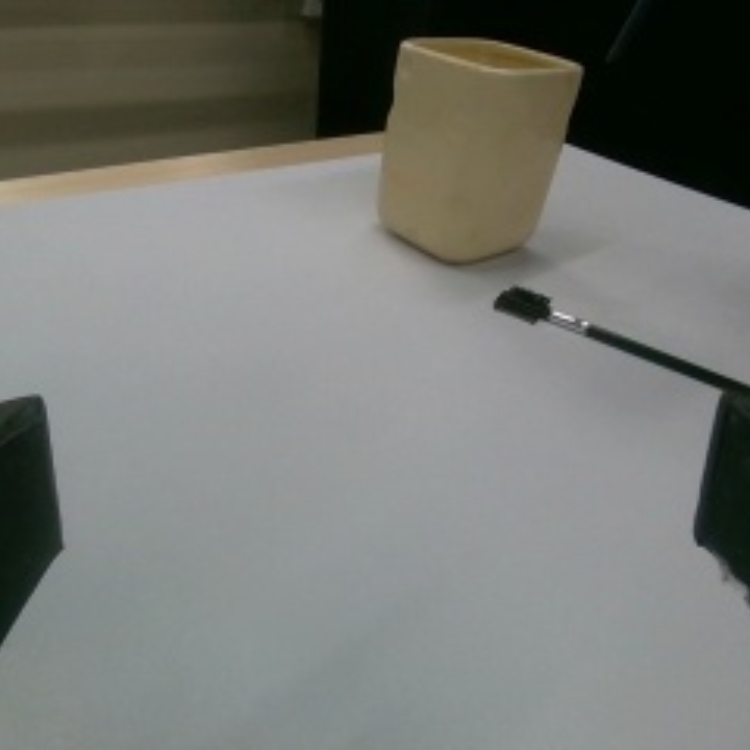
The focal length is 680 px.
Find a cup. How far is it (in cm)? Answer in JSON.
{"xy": [482, 92], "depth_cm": 34.4}
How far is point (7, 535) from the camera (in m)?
0.078
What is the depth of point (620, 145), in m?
0.919
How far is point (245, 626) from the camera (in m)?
0.194
